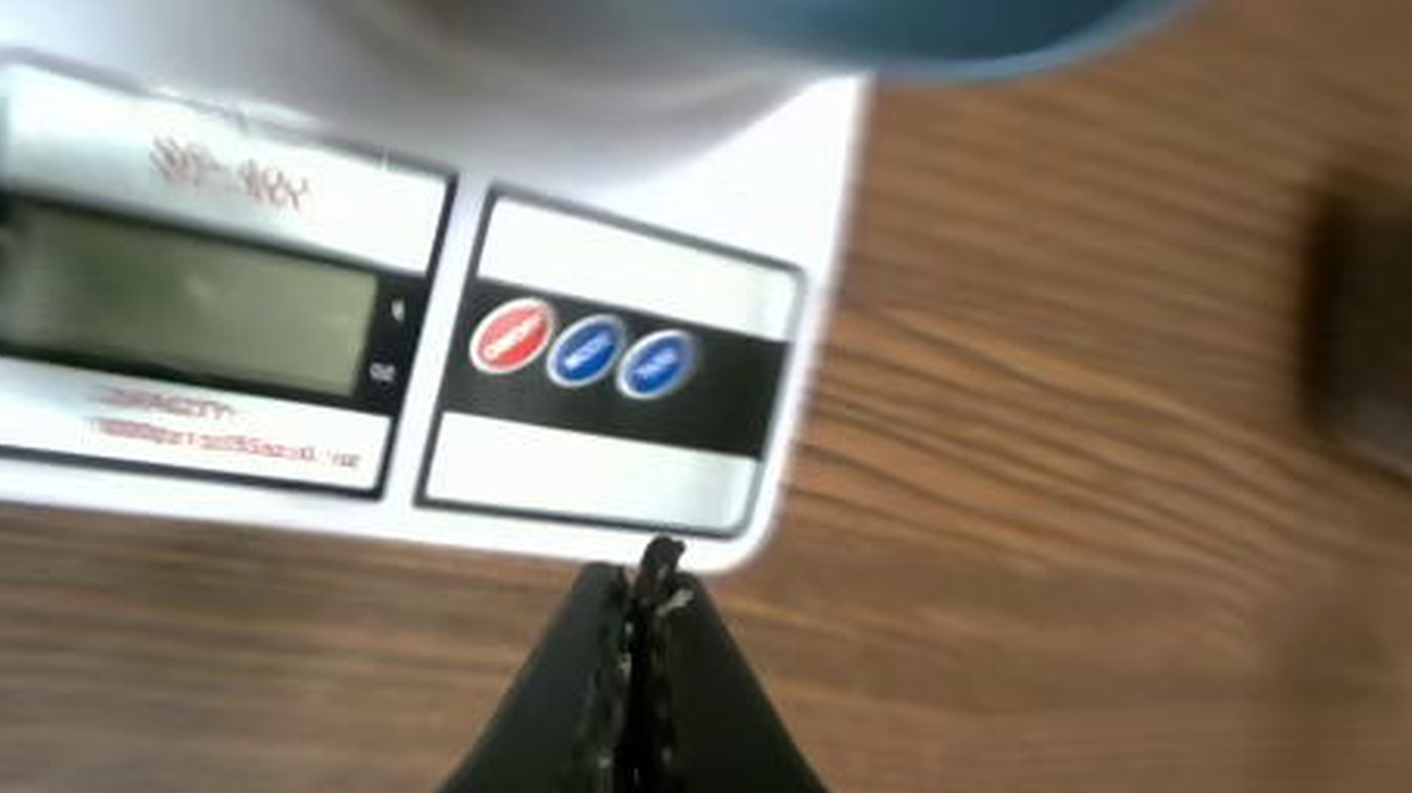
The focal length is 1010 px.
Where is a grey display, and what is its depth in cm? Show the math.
Location: (110, 287)
Endpoints: (168, 364), (193, 236)
Size in the image = √((193 - 168)² + (364 - 236)²) = 130 px
Physical size ≈ 2.0 cm
Depth = focal length × physical size / size in the image = 1010 × 2.0 / 130 = 15.5 cm
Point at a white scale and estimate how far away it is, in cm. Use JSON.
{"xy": [312, 287], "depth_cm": 16.1}
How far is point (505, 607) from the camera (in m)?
0.19
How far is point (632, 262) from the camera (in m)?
0.18
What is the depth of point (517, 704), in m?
0.07
